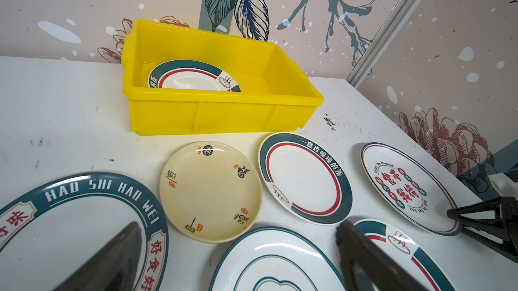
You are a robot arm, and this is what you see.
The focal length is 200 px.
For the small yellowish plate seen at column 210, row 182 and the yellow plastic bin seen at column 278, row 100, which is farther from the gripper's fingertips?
The yellow plastic bin.
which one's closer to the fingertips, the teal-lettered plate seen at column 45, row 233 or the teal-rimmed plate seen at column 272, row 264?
The teal-rimmed plate.
